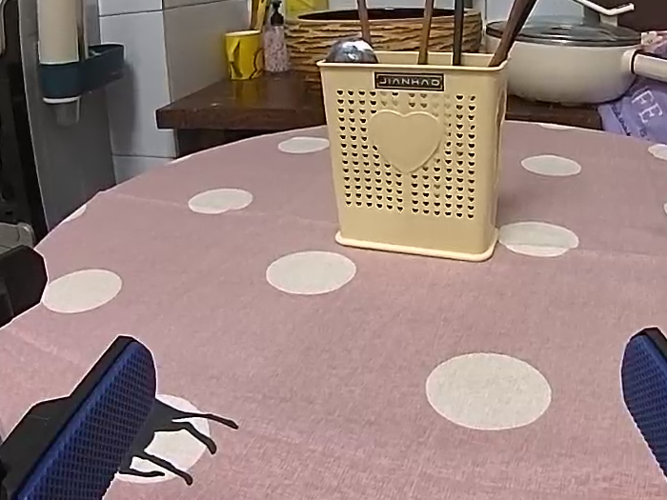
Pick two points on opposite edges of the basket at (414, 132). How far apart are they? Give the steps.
Actual size ≈ 13.4 cm
Edges: (331, 147), (499, 159)
Size in the image = √((499 − 331)² + (159 − 147)²) = 168 px
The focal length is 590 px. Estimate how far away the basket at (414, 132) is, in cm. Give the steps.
Distance from the camera = focal length × actual size / size in the image = 590 × 13.4 / 168 = 47.1 cm
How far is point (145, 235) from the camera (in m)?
0.512
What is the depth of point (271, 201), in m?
0.593
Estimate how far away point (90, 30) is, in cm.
103.5
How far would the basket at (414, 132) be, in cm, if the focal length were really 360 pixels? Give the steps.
Distance from the camera = focal length × actual size / size in the image = 360 × 13.4 / 168 = 28.7 cm
